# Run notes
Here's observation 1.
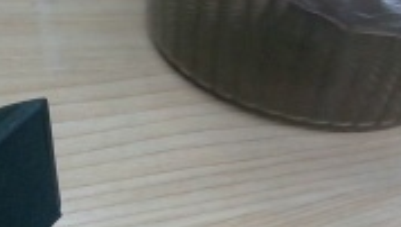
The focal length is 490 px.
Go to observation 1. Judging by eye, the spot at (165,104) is 21.0 centimetres from the camera.
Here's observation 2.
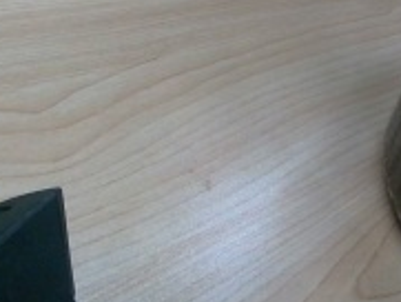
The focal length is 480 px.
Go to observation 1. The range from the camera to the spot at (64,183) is 17.5 centimetres.
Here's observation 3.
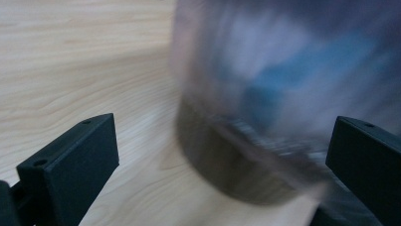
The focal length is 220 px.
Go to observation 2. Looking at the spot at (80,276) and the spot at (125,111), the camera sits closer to the spot at (80,276).
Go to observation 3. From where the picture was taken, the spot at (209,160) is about 21.0 centimetres away.
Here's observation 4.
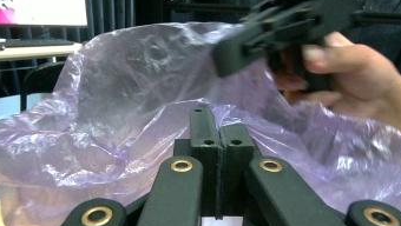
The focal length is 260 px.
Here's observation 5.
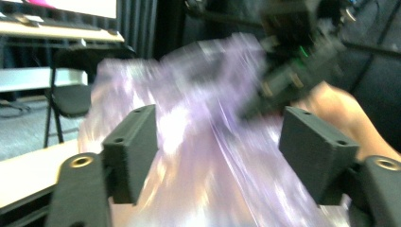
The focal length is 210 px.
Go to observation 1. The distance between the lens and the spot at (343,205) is 17.6 centimetres.
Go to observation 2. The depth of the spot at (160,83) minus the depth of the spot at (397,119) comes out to 2.9 centimetres.
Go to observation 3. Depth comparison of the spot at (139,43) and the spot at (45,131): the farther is the spot at (139,43).
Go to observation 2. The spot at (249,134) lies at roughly 19.1 centimetres from the camera.
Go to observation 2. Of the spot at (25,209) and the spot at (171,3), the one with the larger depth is the spot at (171,3).
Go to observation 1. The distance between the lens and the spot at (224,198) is 17.4 centimetres.
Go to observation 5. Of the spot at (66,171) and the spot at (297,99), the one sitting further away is the spot at (297,99).
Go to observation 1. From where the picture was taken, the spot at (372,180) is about 18.6 centimetres away.
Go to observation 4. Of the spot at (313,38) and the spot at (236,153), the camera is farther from the spot at (313,38).
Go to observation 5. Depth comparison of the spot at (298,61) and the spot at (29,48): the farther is the spot at (29,48).
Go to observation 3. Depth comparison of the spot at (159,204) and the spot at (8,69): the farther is the spot at (8,69).
